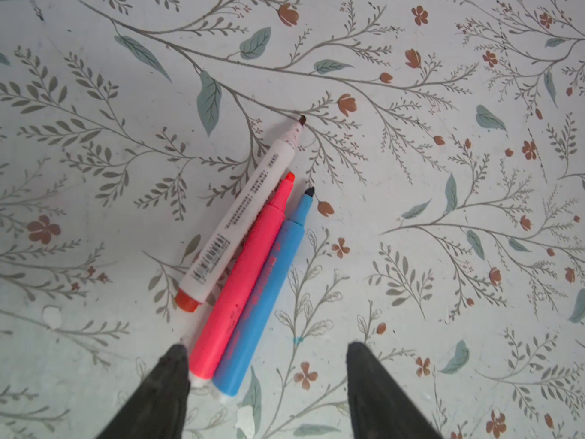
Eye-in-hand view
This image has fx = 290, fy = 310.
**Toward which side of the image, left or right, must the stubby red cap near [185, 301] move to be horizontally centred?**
right

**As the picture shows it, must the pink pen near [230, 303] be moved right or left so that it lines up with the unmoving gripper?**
right

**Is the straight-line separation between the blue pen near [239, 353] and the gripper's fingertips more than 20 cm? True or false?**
false

